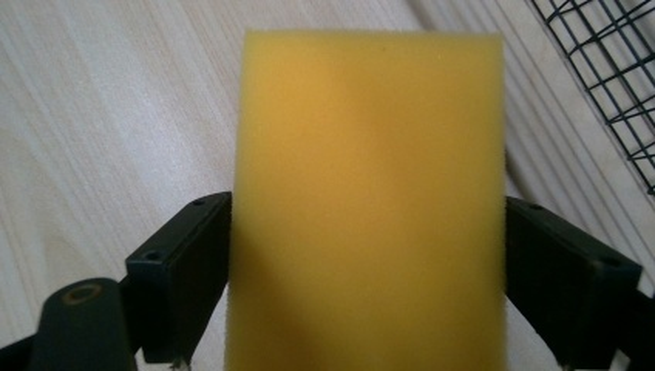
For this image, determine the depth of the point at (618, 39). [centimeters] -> The distance from the camera to the point at (618, 39) is 11.7 centimeters.
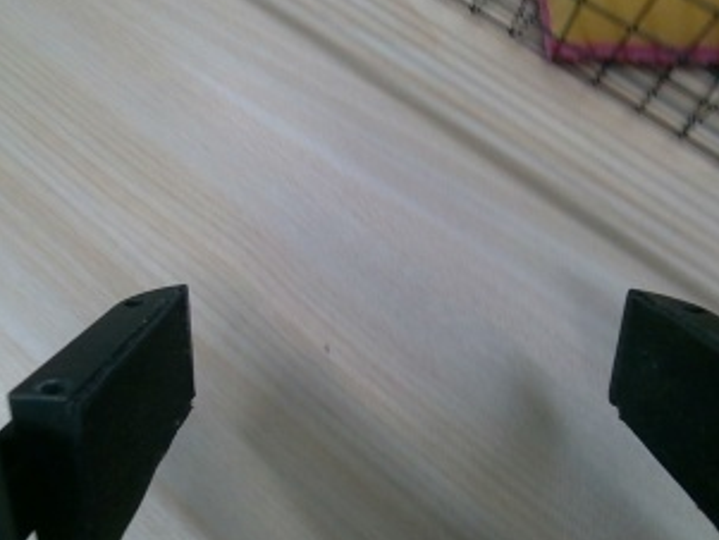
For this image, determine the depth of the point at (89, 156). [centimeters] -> The distance from the camera to the point at (89, 156) is 13.7 centimeters.
